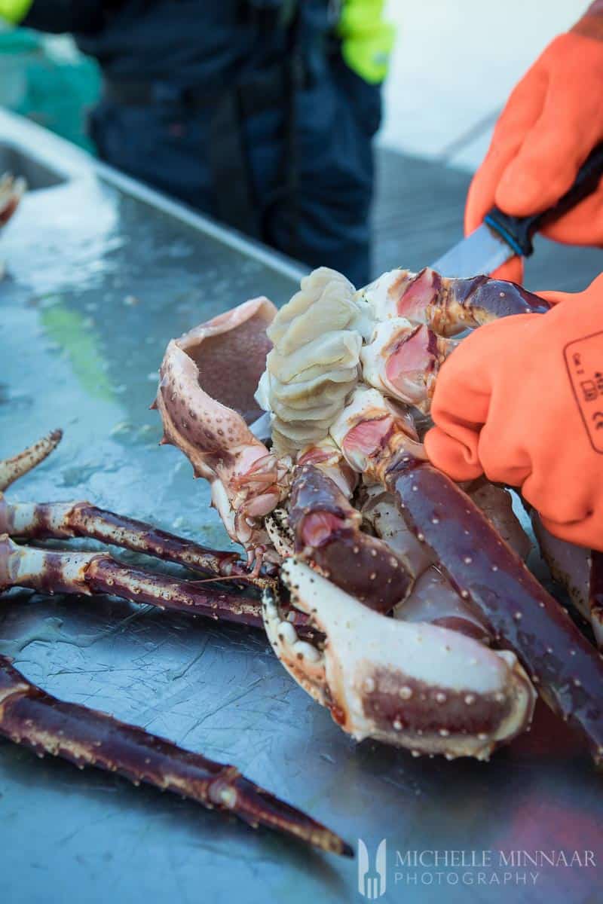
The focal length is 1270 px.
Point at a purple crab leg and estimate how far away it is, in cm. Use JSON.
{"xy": [460, 301], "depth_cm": 88.1}
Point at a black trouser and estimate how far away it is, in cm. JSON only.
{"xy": [270, 176], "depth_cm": 181.2}
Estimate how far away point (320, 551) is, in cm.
78.6
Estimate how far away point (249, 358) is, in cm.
98.0
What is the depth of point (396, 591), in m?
0.79
